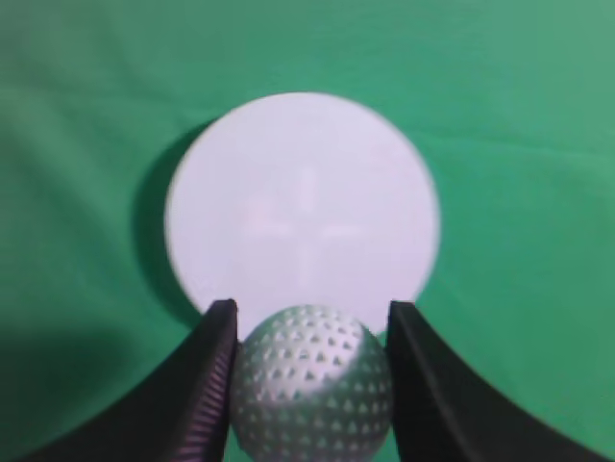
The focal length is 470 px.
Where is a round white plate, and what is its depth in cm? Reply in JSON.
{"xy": [301, 207], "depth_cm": 21.3}
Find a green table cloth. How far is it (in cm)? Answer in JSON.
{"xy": [519, 145], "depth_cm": 21.3}
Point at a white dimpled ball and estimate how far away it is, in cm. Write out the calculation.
Pixel: (313, 379)
Edge pixels: (233, 383), (390, 383)
Size in the image = 390 - 233 = 157 px
True size ≈ 3.4 cm
Distance = focal length · true size / size in the image = 470 · 3.4 / 157 = 10.2 cm
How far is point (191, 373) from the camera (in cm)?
8.4
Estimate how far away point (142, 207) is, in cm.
22.5
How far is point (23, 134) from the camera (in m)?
0.22
